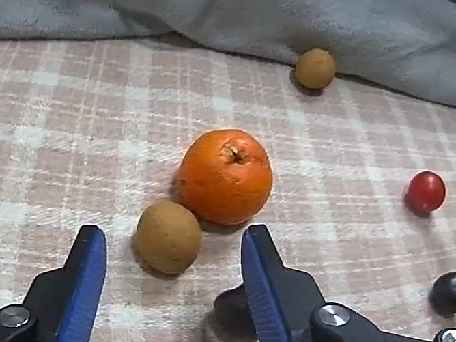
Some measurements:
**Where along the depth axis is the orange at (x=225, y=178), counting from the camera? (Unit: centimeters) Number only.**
16.4

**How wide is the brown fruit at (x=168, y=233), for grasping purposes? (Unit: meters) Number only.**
0.025

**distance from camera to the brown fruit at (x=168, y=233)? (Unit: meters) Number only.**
0.152

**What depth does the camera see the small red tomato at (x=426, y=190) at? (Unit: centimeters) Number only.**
21.3

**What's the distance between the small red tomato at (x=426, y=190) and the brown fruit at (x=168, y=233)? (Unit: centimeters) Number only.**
16.2

